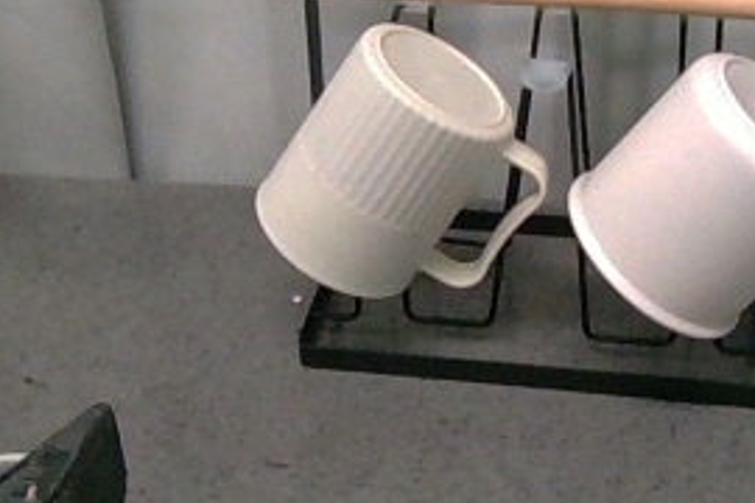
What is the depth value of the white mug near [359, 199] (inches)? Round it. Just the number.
18

